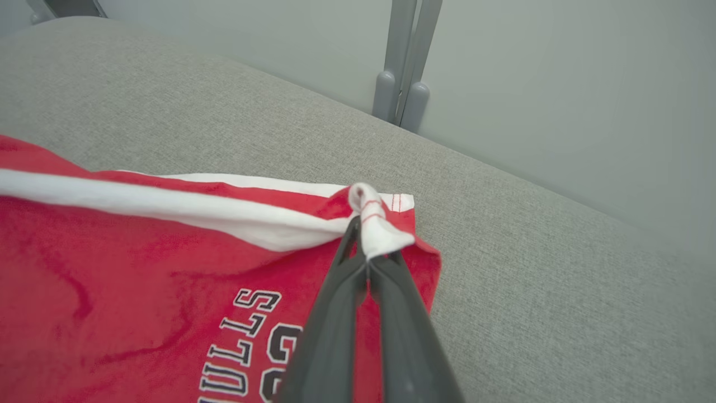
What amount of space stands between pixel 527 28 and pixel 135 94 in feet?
1.61

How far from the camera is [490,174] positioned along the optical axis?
26.3cm

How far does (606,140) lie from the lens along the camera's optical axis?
16.90 inches

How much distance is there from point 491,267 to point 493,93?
37.6 cm

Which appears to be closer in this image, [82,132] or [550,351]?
[550,351]

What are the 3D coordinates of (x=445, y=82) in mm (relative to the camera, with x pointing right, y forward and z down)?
(159, 494, -213)

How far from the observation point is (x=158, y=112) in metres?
0.26

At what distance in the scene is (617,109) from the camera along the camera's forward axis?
1.279ft

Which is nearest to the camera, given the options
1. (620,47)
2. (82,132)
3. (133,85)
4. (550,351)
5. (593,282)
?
(550,351)

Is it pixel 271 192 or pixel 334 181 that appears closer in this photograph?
pixel 271 192

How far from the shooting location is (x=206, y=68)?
308 millimetres

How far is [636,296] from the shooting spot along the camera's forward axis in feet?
0.67

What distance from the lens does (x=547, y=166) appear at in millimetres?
515

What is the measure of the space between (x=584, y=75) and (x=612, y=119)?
0.09 metres

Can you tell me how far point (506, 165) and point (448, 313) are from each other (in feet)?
1.54

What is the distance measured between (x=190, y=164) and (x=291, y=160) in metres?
0.08

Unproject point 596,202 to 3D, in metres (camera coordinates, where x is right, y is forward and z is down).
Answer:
(0.456, 0.514, 0.003)

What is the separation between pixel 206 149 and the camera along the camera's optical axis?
0.776ft

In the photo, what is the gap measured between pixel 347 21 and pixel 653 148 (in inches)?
21.14

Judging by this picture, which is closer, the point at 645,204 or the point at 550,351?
the point at 550,351

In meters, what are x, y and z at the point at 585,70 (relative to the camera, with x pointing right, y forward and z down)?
(0.322, 0.375, -0.184)

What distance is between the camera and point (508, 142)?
0.52m

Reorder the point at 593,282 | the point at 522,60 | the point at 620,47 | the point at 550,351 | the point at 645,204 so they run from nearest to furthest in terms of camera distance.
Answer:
the point at 550,351, the point at 593,282, the point at 620,47, the point at 522,60, the point at 645,204
